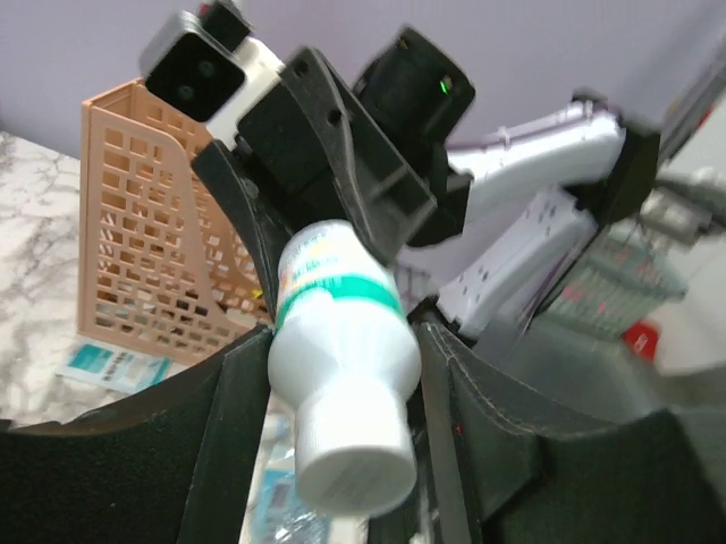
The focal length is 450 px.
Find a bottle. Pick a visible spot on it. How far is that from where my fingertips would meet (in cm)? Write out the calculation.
Where the fingertips would meet: pixel (345, 333), depth ≈ 14.9 cm
Bottle: pixel (340, 353), depth ≈ 11.5 cm
Forward = object depth - fingertip depth = 11.5 - 14.9 = -3.4 cm
Right of the fingertips ≈ 0.0 cm
Down from the fingertips ≈ 0.1 cm
Distance = √(forward² + right² + down²) = √((-3.4)² + 0.0² + 0.1²) = 3.4 cm
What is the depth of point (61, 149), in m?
0.81
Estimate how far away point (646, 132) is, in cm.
40.6
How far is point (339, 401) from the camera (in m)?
0.10
